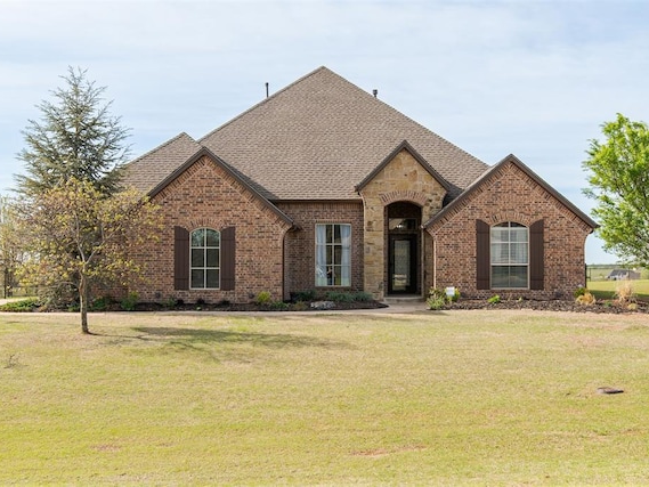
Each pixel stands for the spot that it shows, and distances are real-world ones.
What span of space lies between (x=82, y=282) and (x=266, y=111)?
15180mm

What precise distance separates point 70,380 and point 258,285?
10.8m

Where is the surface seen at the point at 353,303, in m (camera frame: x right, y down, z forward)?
(0.94, 2.00, 22.44)

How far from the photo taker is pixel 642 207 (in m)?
29.5

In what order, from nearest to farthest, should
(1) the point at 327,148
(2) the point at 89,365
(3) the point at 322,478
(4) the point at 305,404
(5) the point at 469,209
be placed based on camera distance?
(3) the point at 322,478 → (4) the point at 305,404 → (2) the point at 89,365 → (5) the point at 469,209 → (1) the point at 327,148

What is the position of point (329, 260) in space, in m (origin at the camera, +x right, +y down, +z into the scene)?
(0.17, 0.64, 25.51)

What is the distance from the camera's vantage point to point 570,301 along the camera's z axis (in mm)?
22900

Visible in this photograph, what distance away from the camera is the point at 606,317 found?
19521mm

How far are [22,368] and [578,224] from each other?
60.6ft

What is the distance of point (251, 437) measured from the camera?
31.9 feet

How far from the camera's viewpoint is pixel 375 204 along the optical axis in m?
24.6

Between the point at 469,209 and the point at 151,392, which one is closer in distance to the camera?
the point at 151,392

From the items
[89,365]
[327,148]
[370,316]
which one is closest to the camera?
[89,365]

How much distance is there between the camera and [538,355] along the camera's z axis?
14.3 meters

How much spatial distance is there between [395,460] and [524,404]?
3206 mm

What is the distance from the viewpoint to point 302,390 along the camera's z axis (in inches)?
463

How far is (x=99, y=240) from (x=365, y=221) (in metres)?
9.79

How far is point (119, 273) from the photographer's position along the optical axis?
2195 centimetres

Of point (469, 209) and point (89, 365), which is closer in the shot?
point (89, 365)

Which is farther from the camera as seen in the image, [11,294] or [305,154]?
[11,294]

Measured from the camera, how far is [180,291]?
2301 centimetres

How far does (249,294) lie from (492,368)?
37.4 feet

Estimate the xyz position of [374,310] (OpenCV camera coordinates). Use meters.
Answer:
(1.59, 2.13, 21.47)
